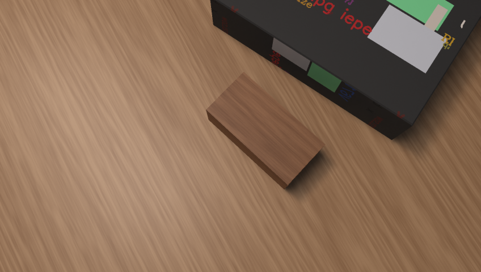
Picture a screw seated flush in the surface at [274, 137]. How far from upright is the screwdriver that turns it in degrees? 0 deg.
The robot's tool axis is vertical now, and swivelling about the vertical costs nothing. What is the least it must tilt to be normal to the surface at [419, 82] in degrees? 0 deg.
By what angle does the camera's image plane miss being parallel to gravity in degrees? 77 deg.
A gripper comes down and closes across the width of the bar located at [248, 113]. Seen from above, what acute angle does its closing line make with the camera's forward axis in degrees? 43 deg.
